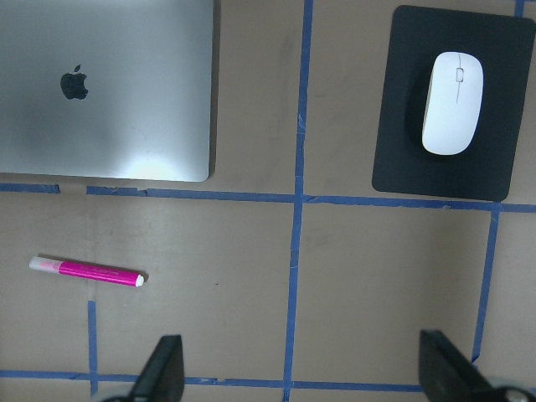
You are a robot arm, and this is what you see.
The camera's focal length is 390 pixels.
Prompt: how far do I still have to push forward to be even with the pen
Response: 30.1 cm

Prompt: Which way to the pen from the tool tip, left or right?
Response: left

